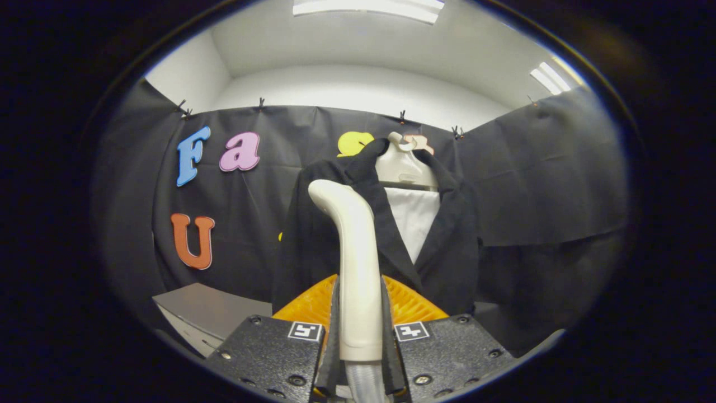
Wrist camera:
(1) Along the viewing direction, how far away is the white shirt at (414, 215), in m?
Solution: roughly 0.311 metres
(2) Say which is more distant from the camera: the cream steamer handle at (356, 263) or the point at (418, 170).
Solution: the point at (418, 170)
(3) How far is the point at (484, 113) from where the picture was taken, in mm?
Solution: roughly 1196 millimetres
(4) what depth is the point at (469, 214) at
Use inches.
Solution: roughly 12.4 inches
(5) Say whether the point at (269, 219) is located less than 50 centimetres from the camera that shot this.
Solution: no
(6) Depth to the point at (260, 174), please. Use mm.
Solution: roughly 683 millimetres
